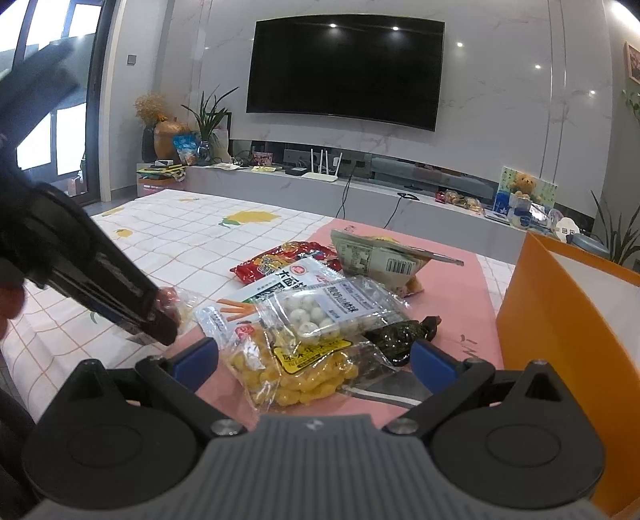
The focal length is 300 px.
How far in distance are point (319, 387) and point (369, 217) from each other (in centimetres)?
144.0

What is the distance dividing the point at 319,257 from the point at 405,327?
6.16 inches

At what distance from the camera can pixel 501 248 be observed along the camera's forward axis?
1.34 m

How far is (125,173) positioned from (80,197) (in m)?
0.47

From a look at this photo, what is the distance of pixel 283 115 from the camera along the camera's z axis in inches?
69.57

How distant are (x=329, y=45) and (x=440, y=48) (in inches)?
25.08

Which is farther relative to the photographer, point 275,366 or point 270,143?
point 270,143

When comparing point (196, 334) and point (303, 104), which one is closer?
point (196, 334)

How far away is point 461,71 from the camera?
1269 millimetres

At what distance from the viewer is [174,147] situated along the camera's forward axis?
1949 millimetres

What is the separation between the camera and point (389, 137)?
1.59m

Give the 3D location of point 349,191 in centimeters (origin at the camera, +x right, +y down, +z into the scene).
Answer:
(17.4, -41.5, 154.7)

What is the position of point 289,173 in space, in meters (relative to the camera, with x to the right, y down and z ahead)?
(-0.159, -0.578, 1.735)

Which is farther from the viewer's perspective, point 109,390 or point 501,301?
point 501,301

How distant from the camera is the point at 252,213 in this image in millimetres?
578

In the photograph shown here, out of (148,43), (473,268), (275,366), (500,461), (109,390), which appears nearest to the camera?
(500,461)

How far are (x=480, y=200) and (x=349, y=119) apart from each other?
36.45 inches

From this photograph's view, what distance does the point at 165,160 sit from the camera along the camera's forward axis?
1985 mm

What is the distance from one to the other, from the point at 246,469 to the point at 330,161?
1830mm

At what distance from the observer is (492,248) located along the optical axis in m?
1.36

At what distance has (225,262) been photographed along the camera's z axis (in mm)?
379

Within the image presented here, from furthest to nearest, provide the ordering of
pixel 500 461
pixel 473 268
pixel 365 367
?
pixel 473 268 → pixel 365 367 → pixel 500 461

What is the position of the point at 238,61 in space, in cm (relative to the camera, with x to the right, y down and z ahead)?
(-55.2, -148.1, 170.6)
